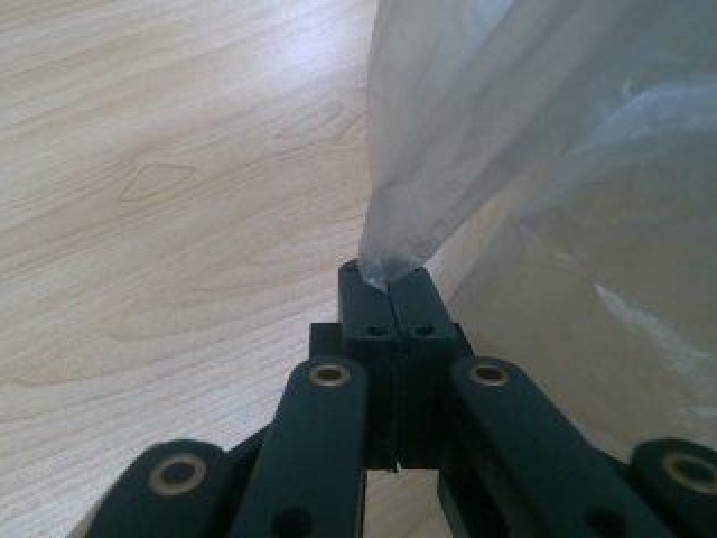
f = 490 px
Operator: Along the viewing direction, how far away is the point at x=503, y=290, in cm?
Robot: 19.0
Operator: Can you estimate how far the point at x=243, y=23 is from the point at x=207, y=297, in cm?
Robot: 15.6
Operator: Okay, the point at x=243, y=23 versus the point at x=207, y=297: which one's closer to the camera?
Robot: point at x=207, y=297
Operator: How far does the camera sit from the point at x=180, y=178, in cm?
Robot: 19.0
Operator: Quick check: how far is the point at x=169, y=240 from the point at x=503, y=290, in cm?
Robot: 12.7
